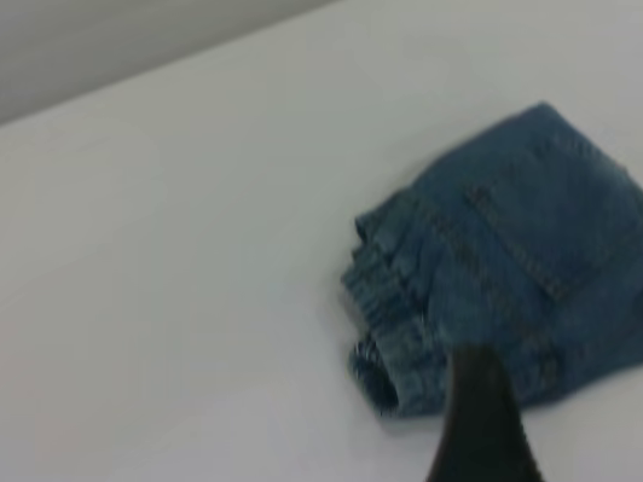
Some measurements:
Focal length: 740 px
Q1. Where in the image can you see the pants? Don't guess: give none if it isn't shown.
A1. (537, 249)

